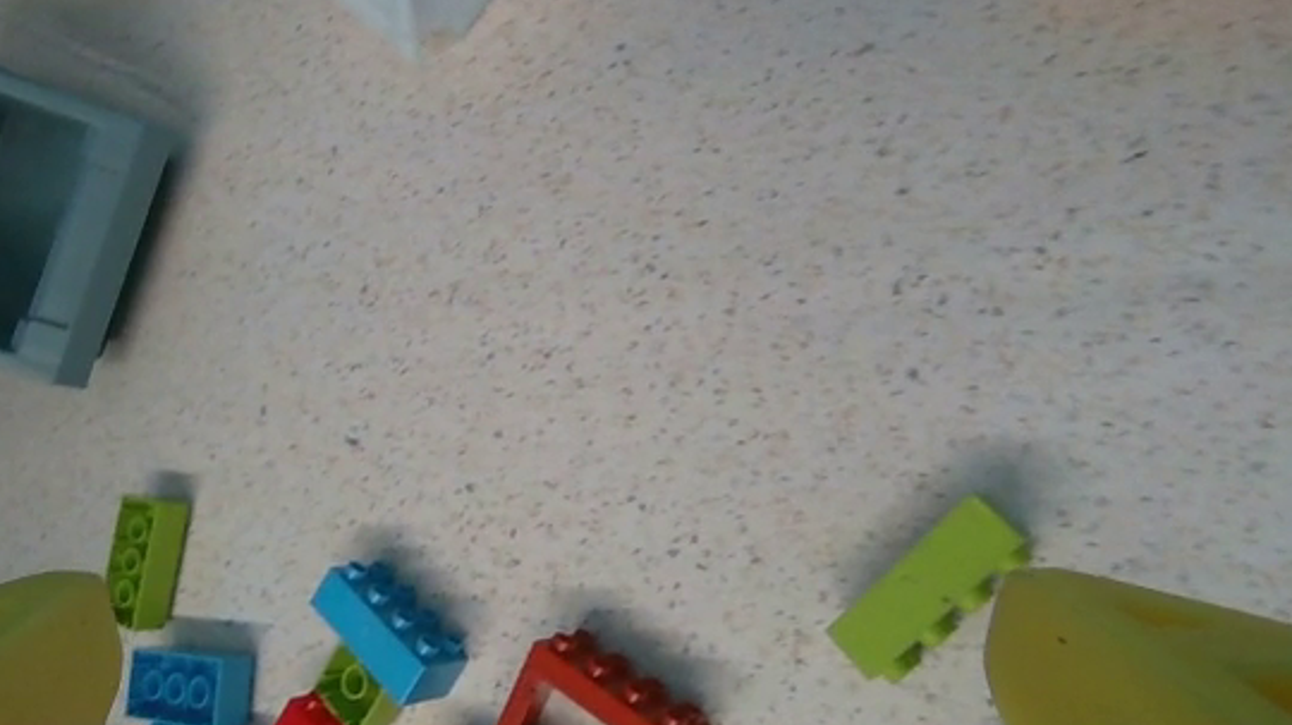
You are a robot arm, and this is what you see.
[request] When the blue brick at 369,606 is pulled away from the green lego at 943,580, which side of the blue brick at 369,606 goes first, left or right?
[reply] left
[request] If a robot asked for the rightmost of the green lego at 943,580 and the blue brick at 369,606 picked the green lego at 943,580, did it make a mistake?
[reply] no
